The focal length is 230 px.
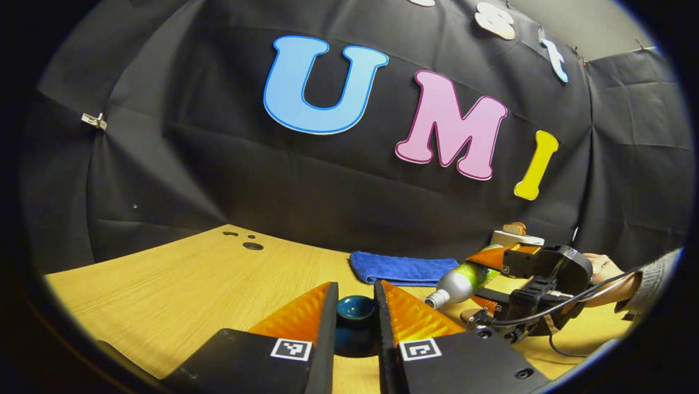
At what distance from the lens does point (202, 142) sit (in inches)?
21.49

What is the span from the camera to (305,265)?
0.518m

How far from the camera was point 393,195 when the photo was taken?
658mm

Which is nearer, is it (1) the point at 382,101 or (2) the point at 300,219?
(1) the point at 382,101

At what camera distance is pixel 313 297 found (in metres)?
0.124

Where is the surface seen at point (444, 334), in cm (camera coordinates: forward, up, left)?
(7.6, -6.9, -4.0)

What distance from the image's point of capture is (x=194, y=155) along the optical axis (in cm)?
55.2

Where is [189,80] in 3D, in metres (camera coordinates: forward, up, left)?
(0.483, 0.386, 0.502)

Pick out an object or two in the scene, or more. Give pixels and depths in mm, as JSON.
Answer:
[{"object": "dark teacup lid", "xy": [357, 310], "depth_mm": 122}, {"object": "blue towel", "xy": [400, 267], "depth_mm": 531}]

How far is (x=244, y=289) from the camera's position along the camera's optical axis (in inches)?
12.41

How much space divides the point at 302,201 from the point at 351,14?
702 mm

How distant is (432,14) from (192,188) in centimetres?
108.6

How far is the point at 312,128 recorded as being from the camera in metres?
0.583

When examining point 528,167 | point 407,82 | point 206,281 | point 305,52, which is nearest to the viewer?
point 206,281

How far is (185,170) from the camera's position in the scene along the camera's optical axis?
55.5 centimetres

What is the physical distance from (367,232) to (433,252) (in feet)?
0.776

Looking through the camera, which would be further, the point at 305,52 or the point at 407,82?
the point at 407,82

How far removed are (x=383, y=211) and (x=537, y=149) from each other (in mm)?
671
